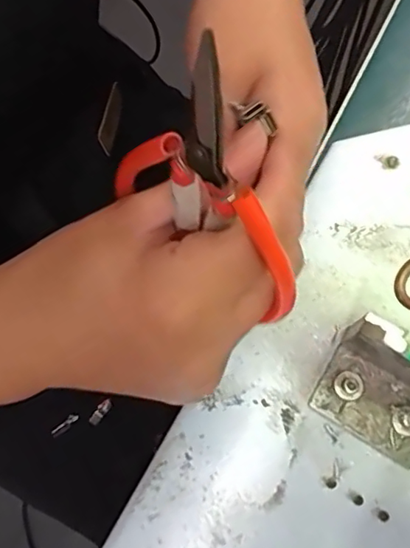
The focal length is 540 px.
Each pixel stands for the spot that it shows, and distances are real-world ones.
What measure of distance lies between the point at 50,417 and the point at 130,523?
217mm

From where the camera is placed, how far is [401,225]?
0.855 feet

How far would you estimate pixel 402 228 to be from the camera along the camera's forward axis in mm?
260

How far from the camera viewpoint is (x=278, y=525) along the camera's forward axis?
0.761ft

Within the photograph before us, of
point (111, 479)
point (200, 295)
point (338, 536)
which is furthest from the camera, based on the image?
point (111, 479)

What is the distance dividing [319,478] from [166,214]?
135mm

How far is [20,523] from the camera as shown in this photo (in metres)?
0.932

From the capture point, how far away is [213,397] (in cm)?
24.6

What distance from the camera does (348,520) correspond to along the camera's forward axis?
0.761 feet

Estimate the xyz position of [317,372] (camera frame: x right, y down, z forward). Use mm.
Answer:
(50, 44, 246)

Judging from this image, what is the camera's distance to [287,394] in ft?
0.802

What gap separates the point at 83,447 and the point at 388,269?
0.290 m

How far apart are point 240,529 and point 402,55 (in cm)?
28.2

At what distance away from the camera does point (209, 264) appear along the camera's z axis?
0.504 ft

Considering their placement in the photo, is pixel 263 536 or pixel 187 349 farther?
pixel 263 536

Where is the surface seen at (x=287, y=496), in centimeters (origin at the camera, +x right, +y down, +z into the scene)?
(3.5, 9.3, 23.5)

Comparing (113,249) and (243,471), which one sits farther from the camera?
(243,471)

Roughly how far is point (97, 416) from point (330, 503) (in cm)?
24.8

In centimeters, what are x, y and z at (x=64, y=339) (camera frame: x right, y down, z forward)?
(-4.4, 2.0, 17.2)

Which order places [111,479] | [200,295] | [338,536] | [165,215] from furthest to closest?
1. [111,479]
2. [338,536]
3. [165,215]
4. [200,295]

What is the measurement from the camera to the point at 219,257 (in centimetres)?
15.4

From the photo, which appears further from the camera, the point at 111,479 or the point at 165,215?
the point at 111,479

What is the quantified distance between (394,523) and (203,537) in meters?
0.079
